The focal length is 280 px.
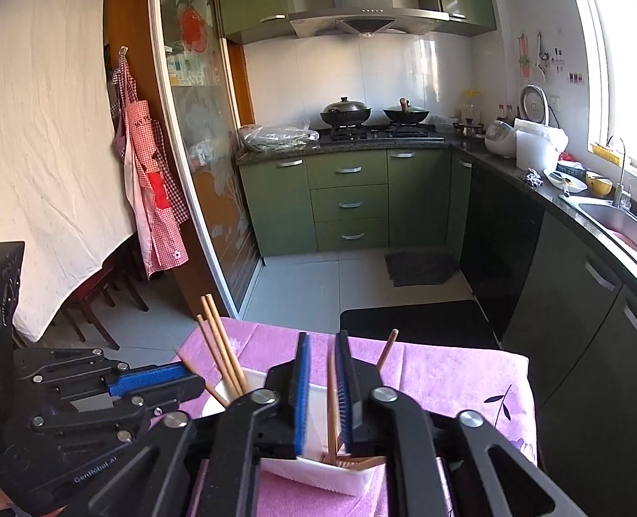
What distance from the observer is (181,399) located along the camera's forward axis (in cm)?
14.0

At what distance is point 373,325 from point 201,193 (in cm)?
108.5

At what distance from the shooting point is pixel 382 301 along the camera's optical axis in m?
1.566

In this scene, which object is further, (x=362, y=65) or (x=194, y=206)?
(x=362, y=65)

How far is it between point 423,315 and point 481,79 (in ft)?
5.835

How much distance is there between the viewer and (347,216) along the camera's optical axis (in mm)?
1758

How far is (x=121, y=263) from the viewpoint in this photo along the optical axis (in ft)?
5.376

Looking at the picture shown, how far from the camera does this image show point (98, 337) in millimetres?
1515

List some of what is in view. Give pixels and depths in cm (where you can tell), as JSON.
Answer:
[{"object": "chopstick", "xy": [332, 406]}, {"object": "wooden chair", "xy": [88, 308], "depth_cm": 127.0}, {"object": "white sheet", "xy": [32, 134]}, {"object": "holder", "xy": [315, 471], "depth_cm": 17.2}]

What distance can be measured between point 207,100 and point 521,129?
151.8 centimetres

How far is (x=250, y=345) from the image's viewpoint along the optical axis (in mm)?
462

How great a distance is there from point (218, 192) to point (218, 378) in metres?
1.184

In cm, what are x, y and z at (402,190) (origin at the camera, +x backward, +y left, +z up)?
(-163.4, -51.4, 41.9)

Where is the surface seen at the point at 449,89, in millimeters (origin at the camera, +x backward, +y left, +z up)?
(-1708, -998, 1314)

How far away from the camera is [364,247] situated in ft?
6.186

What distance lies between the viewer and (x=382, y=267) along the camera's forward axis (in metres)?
1.851

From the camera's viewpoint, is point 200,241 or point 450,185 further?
point 450,185

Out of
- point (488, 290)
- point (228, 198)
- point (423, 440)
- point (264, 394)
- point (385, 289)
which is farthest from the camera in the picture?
point (385, 289)
